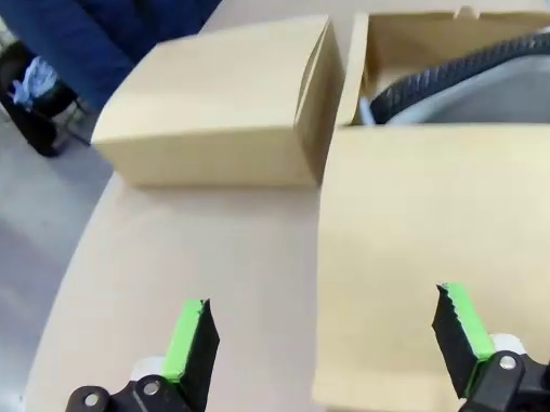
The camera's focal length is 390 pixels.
Prompt: hey which is further back, the box at (466, 27) or the pouch at (498, 88)
Response: box

Prompt: What's the length of the vector from the box at (466, 27) to the pouch at (498, 88) (cm)? Number only.
Response: 15.9

Prompt: Quick one: depth of the spot at (490, 163) (cm)? Number only.
Response: 23.4

Prompt: Along the viewing direction, how far away is the spot at (529, 0) (cm)? Number only.
Response: 45.1

Prompt: camera to the spot at (542, 0) distance pls
Measure in cm. Number only.
Response: 44.4

Prompt: Estimate the true distance between the spot at (182, 257) and the spot at (542, 0). Measure in cm. Number only.
Response: 62.4

Prompt: Camera-to-spot at (162, 220) range (cm)? Number only.
Response: 41.5

Prompt: Nearer to camera: the spot at (83, 119), or the spot at (182, 257)?
Response: spot at (182, 257)

